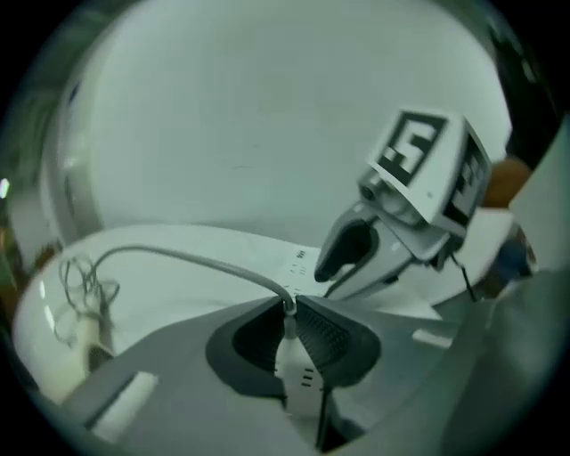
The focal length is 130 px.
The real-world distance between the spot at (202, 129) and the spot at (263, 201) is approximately 25.2 centimetres.
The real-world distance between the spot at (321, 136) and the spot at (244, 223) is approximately 30.5 centimetres.
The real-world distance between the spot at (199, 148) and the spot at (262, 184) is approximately 19.7 centimetres.
